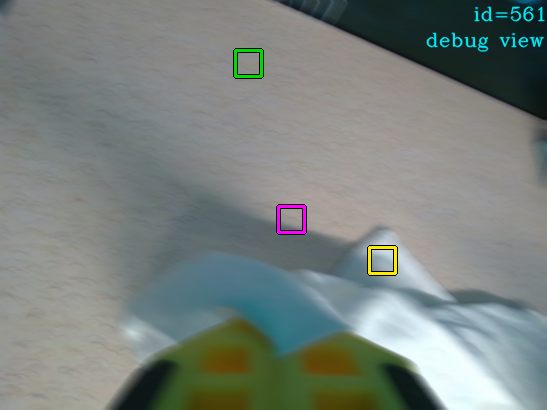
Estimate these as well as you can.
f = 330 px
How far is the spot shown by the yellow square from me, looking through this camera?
41.8cm

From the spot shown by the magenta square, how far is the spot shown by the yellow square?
12.9cm

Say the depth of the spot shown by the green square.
43.9cm

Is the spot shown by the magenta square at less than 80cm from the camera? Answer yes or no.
yes

